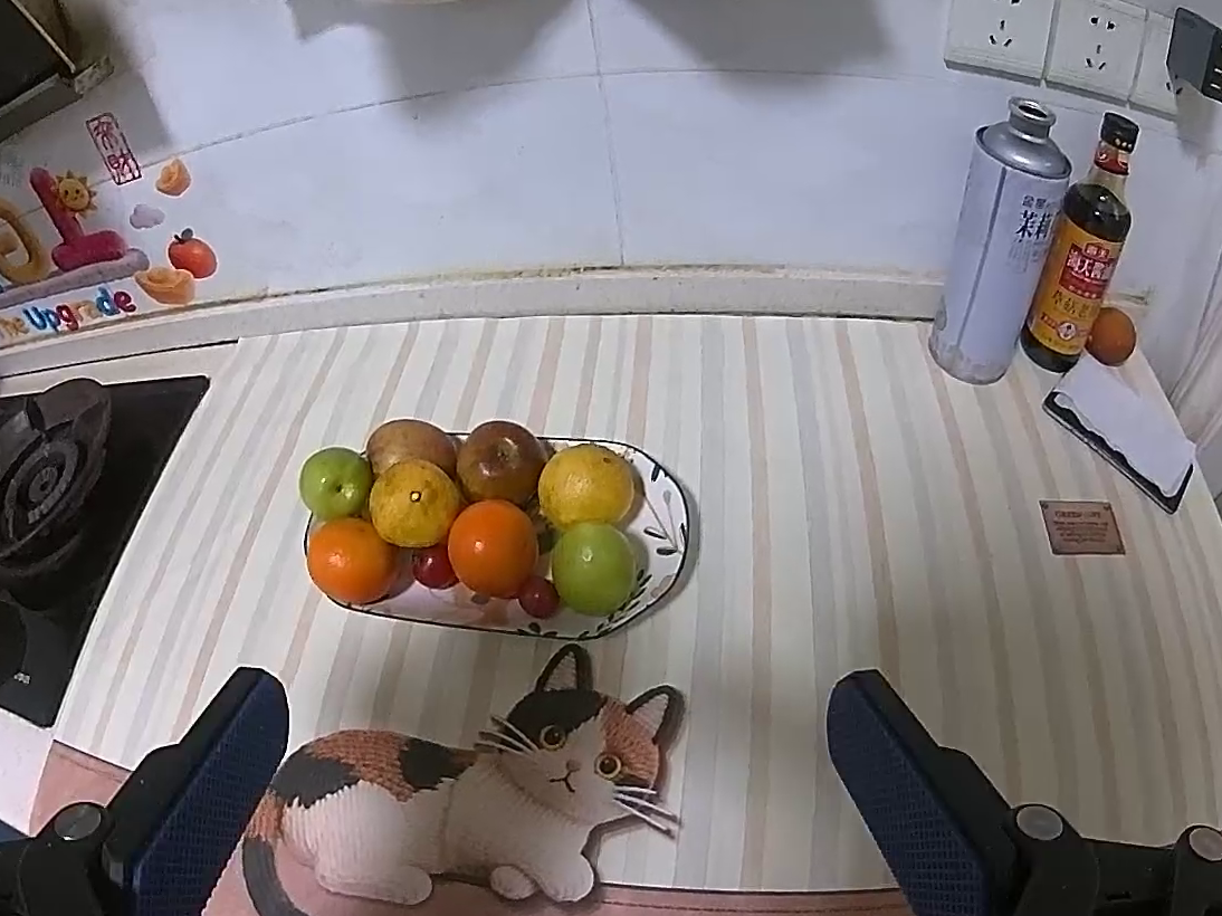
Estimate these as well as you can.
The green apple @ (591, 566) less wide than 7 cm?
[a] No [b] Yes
b
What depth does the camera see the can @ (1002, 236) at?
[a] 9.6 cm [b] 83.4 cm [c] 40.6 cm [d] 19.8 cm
c
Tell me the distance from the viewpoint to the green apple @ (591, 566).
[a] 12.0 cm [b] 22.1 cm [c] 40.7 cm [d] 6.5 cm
c
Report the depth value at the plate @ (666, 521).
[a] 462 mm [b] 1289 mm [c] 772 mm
a
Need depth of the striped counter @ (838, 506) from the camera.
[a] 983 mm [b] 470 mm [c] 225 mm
b
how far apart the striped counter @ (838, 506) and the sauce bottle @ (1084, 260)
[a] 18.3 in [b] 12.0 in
b
